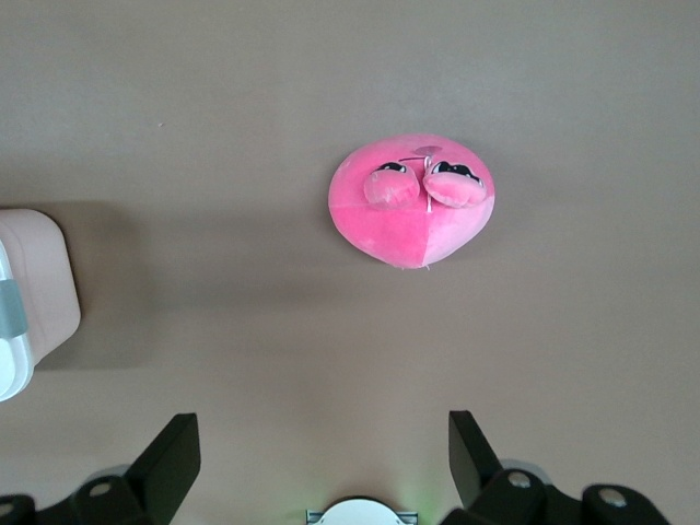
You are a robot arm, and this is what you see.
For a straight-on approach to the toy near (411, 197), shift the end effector 6.5cm to the right and 9.4cm up.
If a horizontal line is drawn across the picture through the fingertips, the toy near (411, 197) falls above it.
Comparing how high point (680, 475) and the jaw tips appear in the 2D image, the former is lower.
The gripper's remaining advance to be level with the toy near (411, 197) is 22.4cm.
